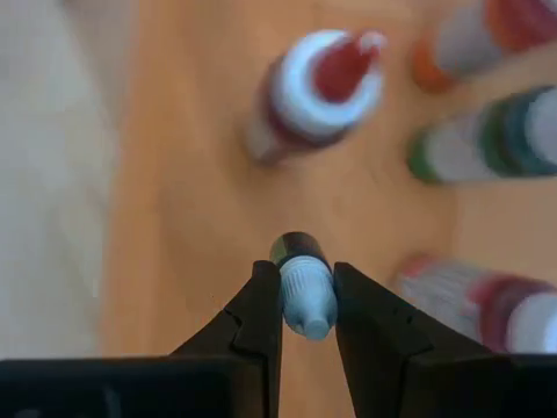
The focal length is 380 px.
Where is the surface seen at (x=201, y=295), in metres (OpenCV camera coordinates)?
(-0.041, 0.046, 0.200)

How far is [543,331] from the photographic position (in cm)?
12.8

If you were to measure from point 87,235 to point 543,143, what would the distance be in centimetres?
20.3

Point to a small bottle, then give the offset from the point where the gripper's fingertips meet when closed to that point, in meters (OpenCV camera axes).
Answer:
(302, 286), offset (-0.002, 0.000, -0.013)

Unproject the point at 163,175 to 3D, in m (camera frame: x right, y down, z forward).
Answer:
(-0.061, -0.017, 0.197)

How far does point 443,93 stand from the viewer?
22.1 centimetres

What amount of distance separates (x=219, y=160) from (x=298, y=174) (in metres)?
0.043

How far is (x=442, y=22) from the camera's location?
201 mm

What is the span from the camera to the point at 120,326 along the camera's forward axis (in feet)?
0.634

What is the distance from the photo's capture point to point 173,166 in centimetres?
19.8

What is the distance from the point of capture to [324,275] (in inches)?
3.89

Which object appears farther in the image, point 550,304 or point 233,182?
point 233,182

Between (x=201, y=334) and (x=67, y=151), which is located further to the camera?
(x=67, y=151)

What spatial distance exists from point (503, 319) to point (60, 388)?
0.152m

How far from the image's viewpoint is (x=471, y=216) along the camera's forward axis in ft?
0.738

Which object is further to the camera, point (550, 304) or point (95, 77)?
point (95, 77)

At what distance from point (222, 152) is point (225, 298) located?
0.257ft

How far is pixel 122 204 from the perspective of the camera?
0.194 meters
